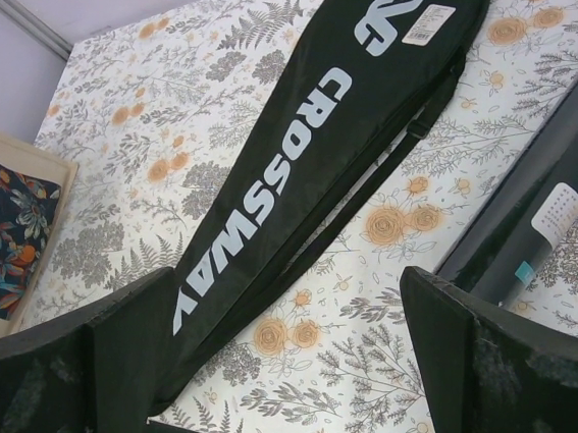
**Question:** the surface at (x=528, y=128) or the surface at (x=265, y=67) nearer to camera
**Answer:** the surface at (x=528, y=128)

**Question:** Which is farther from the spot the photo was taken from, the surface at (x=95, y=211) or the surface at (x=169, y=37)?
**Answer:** the surface at (x=169, y=37)

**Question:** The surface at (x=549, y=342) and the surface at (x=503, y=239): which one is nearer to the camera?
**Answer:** the surface at (x=549, y=342)

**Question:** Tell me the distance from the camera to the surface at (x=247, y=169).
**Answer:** 0.518m

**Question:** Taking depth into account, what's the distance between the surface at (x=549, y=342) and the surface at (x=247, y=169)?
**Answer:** 0.462m

